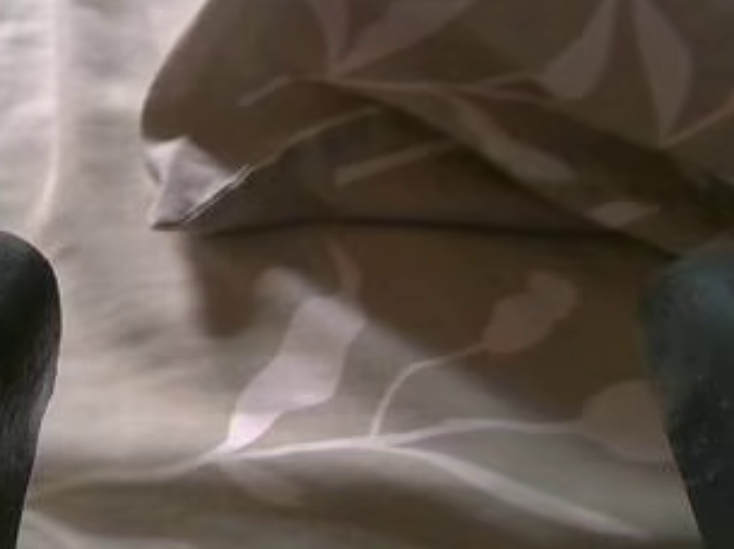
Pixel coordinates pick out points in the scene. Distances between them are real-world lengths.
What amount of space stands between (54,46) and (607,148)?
7.49 inches

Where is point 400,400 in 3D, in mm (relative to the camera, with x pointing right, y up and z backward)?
(8, -33, -256)

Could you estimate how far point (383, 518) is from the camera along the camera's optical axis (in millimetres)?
245

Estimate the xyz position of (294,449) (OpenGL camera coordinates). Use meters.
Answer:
(-0.019, -0.044, -0.248)

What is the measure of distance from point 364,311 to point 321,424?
35mm

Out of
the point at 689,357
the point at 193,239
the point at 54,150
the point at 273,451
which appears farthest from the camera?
the point at 54,150

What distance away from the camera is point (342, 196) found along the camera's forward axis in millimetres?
277

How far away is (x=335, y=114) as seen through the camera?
26.8 cm

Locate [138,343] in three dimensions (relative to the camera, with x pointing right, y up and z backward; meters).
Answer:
(-0.063, -0.019, -0.263)

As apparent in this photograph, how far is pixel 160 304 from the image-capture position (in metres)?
0.269

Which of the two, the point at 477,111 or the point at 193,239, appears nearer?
the point at 477,111

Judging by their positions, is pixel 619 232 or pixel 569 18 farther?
pixel 619 232

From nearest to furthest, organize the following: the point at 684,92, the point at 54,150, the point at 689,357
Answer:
the point at 689,357 < the point at 684,92 < the point at 54,150

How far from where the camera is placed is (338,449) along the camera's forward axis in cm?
24.8

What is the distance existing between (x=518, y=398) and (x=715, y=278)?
169mm

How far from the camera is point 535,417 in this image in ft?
0.847

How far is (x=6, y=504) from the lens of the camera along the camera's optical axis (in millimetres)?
82

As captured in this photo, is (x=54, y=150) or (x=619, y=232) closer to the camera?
(x=619, y=232)

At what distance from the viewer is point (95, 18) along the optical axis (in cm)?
33.2

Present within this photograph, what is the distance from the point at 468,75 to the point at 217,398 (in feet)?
0.345

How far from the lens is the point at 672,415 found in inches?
3.92

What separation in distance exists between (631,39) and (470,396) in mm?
98

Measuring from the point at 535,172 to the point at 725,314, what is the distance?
0.570 feet
